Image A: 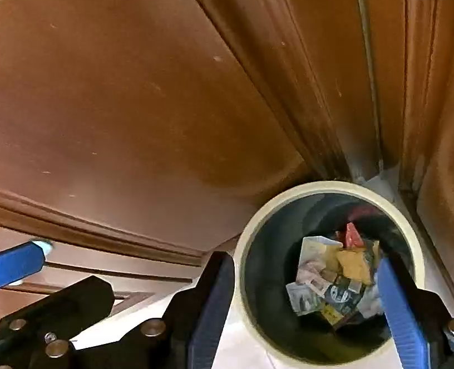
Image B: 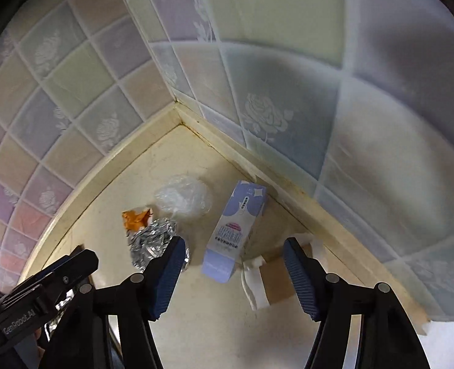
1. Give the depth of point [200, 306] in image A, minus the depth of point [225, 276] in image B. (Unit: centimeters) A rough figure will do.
-9 centimeters
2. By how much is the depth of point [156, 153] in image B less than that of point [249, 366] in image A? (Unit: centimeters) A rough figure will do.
29 centimeters
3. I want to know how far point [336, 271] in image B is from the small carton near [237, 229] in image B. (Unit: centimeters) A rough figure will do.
12 centimeters
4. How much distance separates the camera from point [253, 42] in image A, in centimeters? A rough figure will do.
25 centimeters
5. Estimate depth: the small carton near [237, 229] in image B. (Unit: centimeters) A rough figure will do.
18 centimeters
